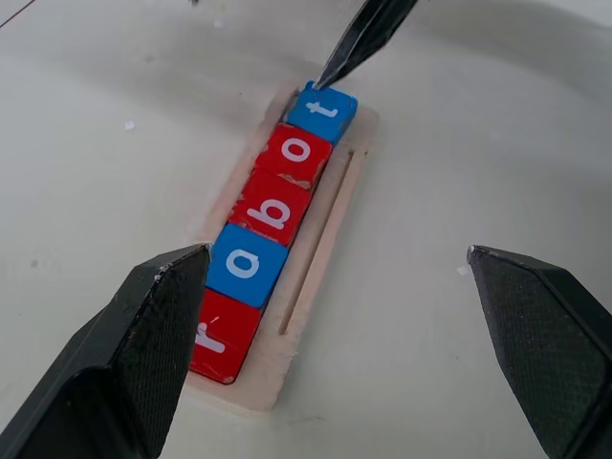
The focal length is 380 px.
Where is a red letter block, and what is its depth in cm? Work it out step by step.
Location: (271, 206)
Edges: (241, 194), (301, 219)
Apparent span = sqrt((301 - 241)^2 + (219 - 194)^2) = 65 px
True span ≈ 3.2 cm
Depth = focal length * true span / apparent span = 380 * 3.2 / 65 = 18.7 cm
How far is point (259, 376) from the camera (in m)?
0.16
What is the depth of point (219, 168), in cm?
19.3
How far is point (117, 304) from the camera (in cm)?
6.8
